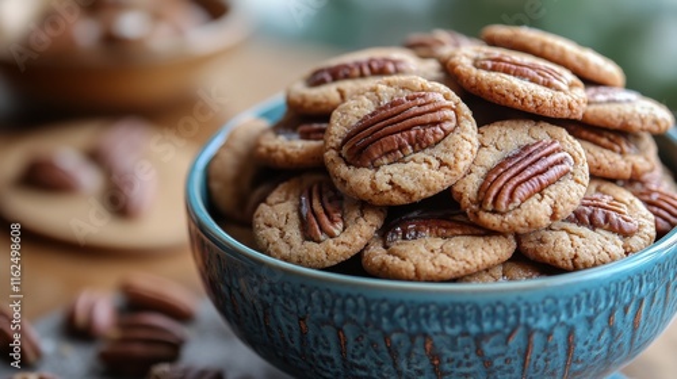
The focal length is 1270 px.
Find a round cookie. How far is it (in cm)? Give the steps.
Pixel: (400, 141)
Opposite edges: (325, 161), (474, 122)
Span in the image = √((474 − 325)² + (161 − 122)²) = 154 px
Physical span ≈ 4.5 cm
Distance from the camera = focal length × physical span / span in the image = 1270 × 4.5 / 154 = 37.1 cm
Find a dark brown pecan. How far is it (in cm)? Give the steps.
Pixel: (398, 129)
Opposite edges: (341, 154), (452, 106)
Span in the image = √((452 − 341)² + (154 − 106)²) = 121 px
Physical span ≈ 3.6 cm
Distance from the camera = focal length × physical span / span in the image = 1270 × 3.6 / 121 = 37.8 cm
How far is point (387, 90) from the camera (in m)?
0.389
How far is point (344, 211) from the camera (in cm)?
37.6
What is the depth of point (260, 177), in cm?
42.2
